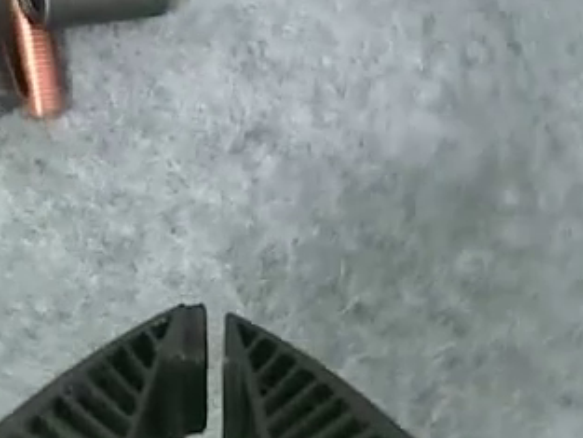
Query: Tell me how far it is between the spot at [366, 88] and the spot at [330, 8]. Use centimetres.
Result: 2.4 centimetres
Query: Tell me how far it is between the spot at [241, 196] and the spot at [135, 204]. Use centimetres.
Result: 2.7 centimetres
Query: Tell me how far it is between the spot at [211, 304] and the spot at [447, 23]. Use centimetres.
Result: 10.3 centimetres
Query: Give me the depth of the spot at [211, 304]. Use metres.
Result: 0.212 metres
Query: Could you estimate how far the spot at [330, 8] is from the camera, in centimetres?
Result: 23.0 centimetres
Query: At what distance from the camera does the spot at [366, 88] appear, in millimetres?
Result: 228 millimetres
